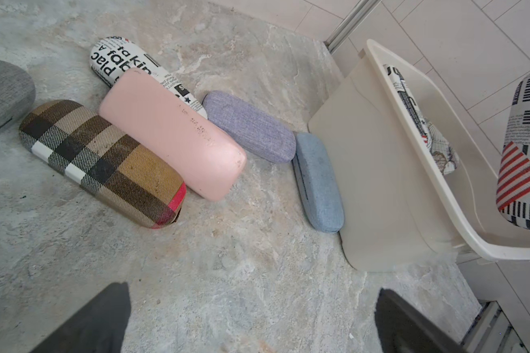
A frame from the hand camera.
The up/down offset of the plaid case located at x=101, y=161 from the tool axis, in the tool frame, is 4 cm down.
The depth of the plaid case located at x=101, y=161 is 25 cm.
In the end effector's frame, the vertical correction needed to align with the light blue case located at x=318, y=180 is 15 cm down.
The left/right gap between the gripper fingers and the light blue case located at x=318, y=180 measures 9 cm right.
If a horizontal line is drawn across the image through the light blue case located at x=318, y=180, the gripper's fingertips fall below it.
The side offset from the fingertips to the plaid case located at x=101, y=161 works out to 14 cm left.
